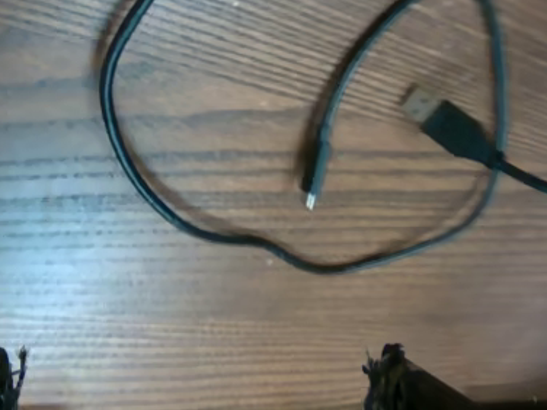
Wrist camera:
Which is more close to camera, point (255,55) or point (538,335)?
Looks like point (255,55).

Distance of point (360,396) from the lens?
Close to 34.4 cm.

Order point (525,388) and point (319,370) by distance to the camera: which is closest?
That's point (319,370).

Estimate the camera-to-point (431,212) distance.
27.2 cm or so.

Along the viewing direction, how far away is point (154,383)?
25.4 cm.

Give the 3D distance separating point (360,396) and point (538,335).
15.5 cm or so.

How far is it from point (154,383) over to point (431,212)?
17.8 cm

